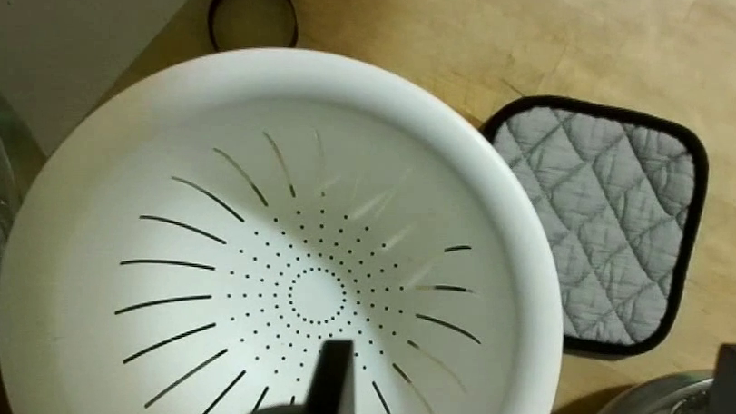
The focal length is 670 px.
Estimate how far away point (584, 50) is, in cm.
44.8
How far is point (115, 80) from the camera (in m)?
0.443
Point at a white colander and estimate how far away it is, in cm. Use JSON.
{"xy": [276, 208], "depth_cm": 43.8}
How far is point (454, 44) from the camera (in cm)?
44.6
